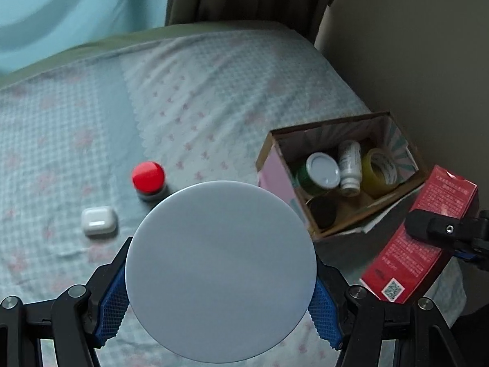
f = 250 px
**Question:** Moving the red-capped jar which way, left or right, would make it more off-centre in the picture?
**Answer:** left

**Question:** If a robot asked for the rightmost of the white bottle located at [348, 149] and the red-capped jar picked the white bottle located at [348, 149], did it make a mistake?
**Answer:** no

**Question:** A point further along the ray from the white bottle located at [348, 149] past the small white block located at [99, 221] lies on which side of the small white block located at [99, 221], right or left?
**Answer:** left

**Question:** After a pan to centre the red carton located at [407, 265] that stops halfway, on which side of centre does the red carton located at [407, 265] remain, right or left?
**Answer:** right

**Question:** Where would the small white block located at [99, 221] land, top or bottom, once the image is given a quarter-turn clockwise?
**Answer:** top

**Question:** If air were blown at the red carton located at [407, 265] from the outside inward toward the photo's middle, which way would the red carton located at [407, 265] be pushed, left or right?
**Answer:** left

